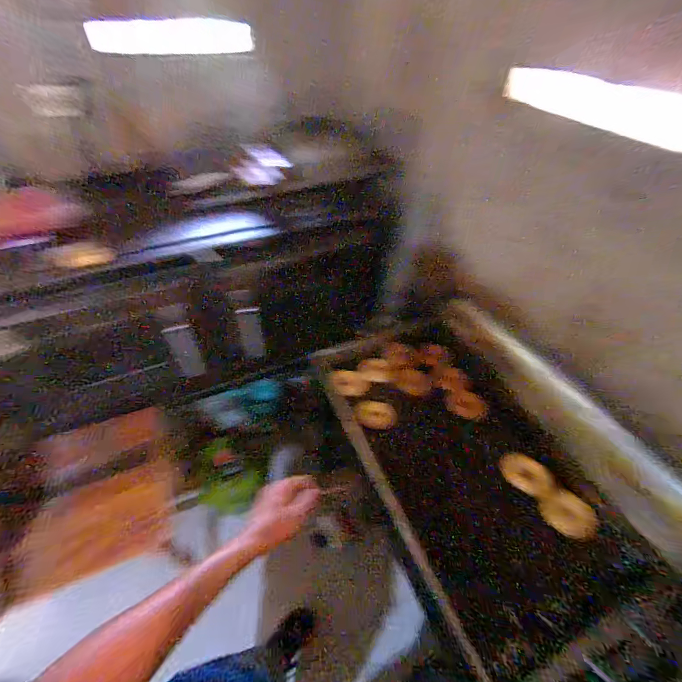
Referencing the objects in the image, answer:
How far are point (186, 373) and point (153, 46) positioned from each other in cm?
102.4

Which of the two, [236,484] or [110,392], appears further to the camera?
[236,484]

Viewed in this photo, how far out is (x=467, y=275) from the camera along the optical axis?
0.829 m

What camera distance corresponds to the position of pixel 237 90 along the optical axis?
1078mm

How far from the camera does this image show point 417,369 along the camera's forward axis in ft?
2.892

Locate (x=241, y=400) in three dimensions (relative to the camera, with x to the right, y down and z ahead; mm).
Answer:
(-301, 179, 1055)

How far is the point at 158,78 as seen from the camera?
1029 mm

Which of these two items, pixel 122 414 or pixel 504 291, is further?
pixel 122 414

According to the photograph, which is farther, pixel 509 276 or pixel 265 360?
pixel 265 360

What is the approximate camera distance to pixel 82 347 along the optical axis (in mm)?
921

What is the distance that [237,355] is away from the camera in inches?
40.83

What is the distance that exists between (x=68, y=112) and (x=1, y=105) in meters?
0.137

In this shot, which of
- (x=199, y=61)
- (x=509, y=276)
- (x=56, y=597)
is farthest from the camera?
(x=199, y=61)

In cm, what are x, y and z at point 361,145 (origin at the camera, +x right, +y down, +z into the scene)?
(6.0, -56.5, 100.5)

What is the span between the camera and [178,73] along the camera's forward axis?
1.040 meters

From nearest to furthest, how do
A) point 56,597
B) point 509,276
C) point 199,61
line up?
point 509,276 < point 56,597 < point 199,61

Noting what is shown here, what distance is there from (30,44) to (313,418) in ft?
3.889

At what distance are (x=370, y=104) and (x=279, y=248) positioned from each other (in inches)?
18.41

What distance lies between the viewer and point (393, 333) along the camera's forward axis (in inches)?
37.19

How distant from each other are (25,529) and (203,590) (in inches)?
27.88

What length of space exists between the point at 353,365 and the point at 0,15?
3.874 feet

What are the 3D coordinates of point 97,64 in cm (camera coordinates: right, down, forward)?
(-66.8, -75.9, 95.7)

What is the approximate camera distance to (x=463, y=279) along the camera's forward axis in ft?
2.747
